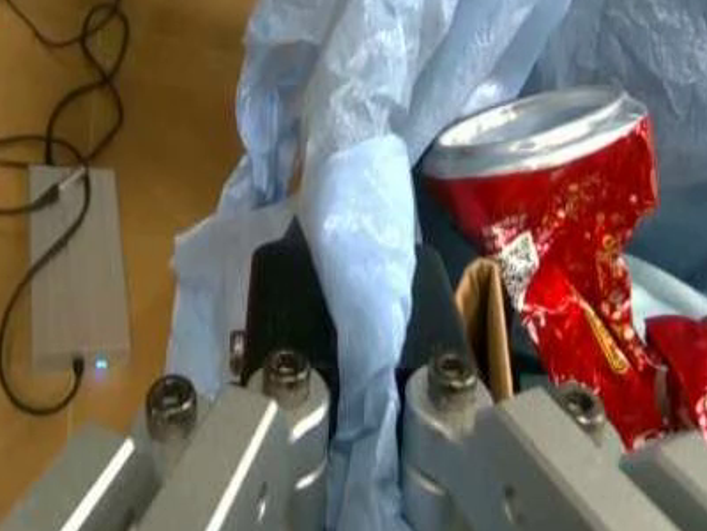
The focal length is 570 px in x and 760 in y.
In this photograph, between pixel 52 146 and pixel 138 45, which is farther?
pixel 138 45

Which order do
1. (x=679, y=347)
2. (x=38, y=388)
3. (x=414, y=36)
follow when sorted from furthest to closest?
(x=38, y=388)
(x=679, y=347)
(x=414, y=36)

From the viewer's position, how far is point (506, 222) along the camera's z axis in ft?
0.477

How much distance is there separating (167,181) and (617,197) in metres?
0.954

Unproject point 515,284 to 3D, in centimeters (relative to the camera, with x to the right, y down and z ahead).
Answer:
(3.9, 0.3, 14.6)

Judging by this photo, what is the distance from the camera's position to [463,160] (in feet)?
0.481

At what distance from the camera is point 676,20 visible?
0.566 feet

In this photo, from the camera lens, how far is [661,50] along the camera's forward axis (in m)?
0.178

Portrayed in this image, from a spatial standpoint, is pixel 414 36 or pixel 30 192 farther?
pixel 30 192

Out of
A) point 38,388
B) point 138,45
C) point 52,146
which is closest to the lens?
point 38,388

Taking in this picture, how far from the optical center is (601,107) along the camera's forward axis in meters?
0.142

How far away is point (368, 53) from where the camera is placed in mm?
111

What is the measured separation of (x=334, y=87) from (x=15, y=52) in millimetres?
1074

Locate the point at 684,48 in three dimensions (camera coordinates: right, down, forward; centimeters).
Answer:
(9.6, -4.8, 17.5)

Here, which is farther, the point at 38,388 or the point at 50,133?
the point at 50,133

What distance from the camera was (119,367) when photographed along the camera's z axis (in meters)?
0.825

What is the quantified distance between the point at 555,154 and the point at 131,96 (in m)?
1.043

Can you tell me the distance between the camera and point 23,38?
97.9 cm

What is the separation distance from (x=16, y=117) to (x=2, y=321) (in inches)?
11.62

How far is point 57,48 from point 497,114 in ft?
3.534

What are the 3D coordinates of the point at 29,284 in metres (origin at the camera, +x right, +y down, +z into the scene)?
(-0.464, 0.021, 0.773)

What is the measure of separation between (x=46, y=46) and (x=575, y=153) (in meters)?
1.097

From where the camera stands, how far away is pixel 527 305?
147 mm
